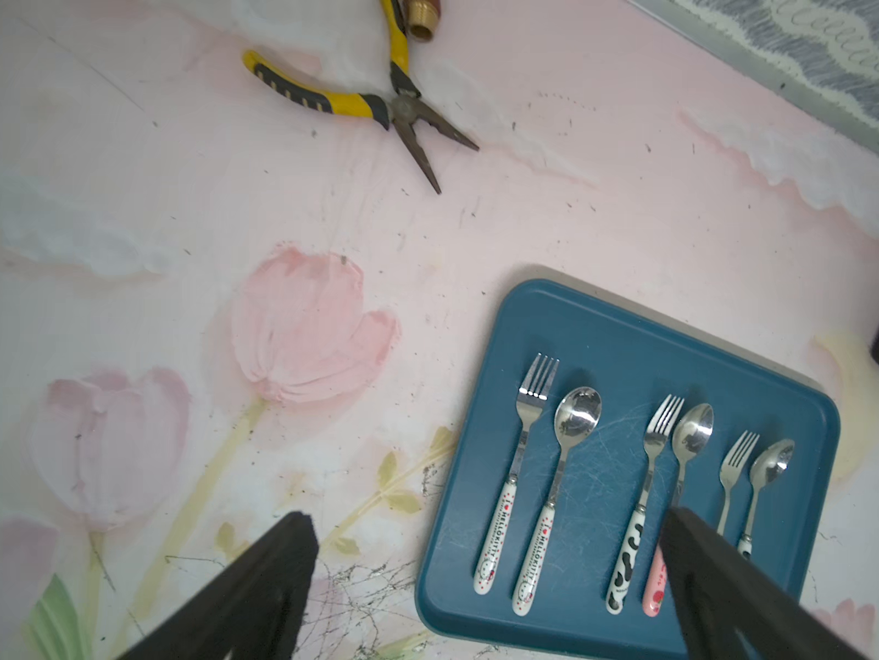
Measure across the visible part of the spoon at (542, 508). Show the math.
Real size ≈ 16.4 cm
Endpoints: (514, 589), (587, 387)
Apparent size = √((587 − 514)² + (589 − 387)²) = 215 px
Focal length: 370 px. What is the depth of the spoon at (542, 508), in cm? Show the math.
Distance = focal length × real size / apparent size = 370 × 16.4 / 215 = 28.2 cm
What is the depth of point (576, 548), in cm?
31.4
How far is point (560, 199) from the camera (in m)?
0.312
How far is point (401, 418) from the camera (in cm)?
28.4
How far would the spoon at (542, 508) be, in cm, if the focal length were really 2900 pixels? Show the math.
Distance = focal length × real size / apparent size = 2900 × 16.4 / 215 = 221.2 cm
